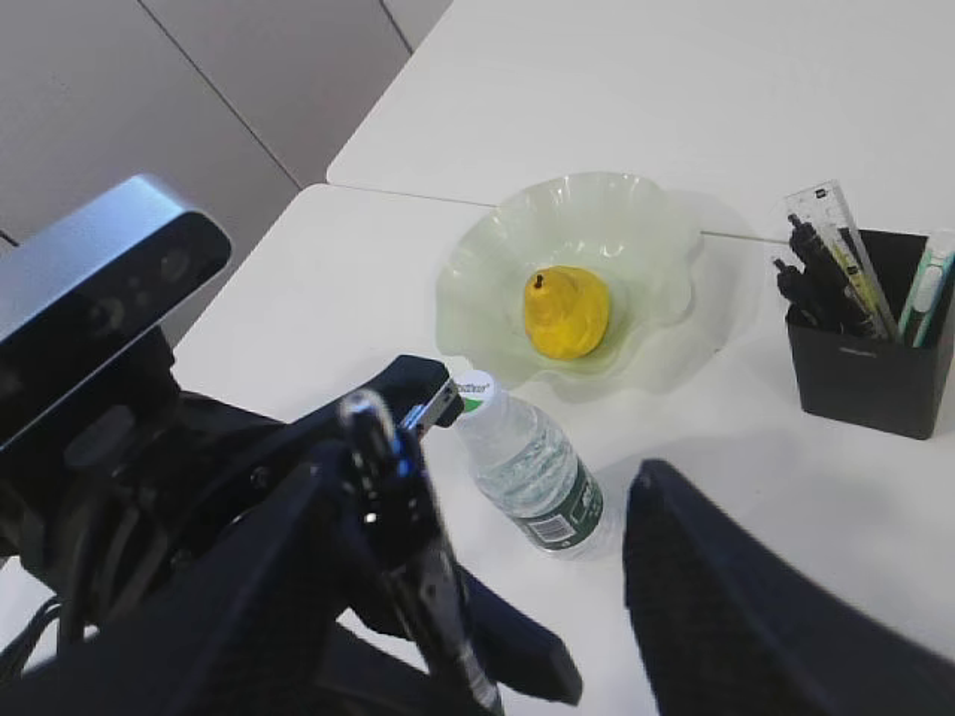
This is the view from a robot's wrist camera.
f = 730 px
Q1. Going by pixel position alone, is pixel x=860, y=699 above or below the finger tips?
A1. below

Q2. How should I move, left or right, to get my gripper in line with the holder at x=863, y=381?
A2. right

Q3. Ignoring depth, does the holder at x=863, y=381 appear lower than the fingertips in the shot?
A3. no

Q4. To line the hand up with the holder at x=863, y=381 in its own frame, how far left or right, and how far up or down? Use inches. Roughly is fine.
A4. 9 inches right, 5 inches down

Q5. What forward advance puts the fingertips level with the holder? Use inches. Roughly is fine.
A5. 11 inches

